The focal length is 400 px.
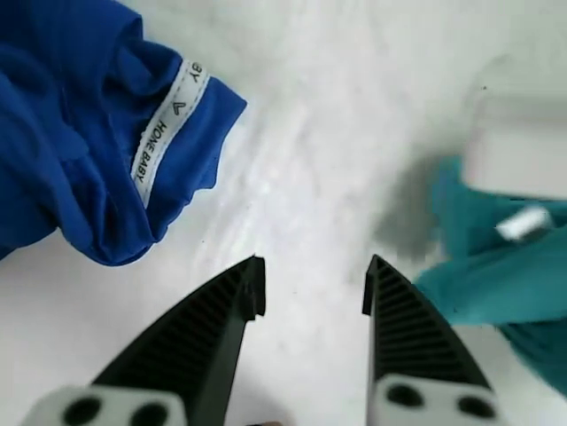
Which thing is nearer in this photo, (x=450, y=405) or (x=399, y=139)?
(x=450, y=405)

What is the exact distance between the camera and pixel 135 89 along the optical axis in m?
0.141

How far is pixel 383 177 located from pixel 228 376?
109mm

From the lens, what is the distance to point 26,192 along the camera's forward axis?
0.150m

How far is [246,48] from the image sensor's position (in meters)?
0.150

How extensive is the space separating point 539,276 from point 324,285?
9.9 centimetres

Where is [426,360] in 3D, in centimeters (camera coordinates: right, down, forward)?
(3.0, 3.1, 8.5)

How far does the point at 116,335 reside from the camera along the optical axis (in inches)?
8.60

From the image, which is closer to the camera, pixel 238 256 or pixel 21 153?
pixel 21 153

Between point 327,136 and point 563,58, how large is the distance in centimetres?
9.4

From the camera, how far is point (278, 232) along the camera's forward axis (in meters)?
0.189

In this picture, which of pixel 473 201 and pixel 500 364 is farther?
pixel 500 364

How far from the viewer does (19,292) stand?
20.4 cm

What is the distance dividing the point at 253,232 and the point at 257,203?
1.6cm

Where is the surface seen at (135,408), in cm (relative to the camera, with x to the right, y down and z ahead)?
(-2.6, 3.4, 7.1)

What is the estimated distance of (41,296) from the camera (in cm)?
20.6

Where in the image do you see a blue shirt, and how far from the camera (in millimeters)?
(80,133), 143 millimeters

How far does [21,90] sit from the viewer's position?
0.131 metres
